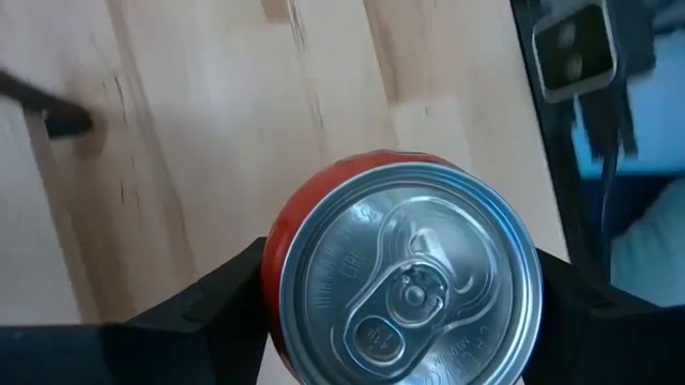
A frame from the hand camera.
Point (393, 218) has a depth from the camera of 0.071 m.
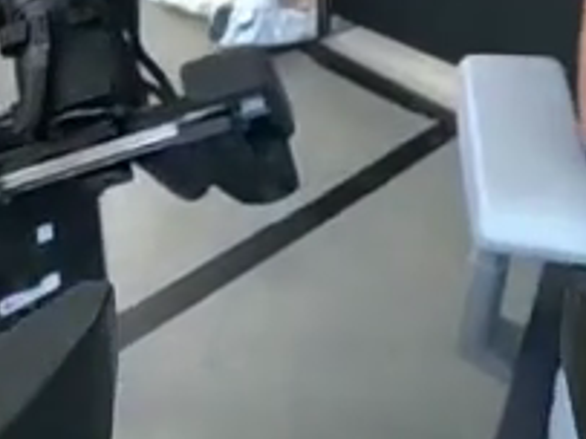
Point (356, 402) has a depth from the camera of 1.555 m.
